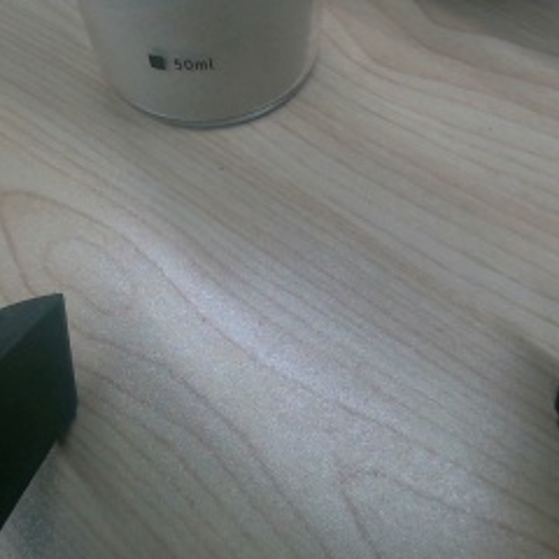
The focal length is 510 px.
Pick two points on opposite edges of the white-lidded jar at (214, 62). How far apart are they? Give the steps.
True size ≈ 5.3 cm
Edge pixels: (101, 62), (313, 62)
Size in pixels = 313 − 101 = 212 px
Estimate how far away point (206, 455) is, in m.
0.091
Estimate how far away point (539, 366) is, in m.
0.098
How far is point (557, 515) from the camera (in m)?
0.085
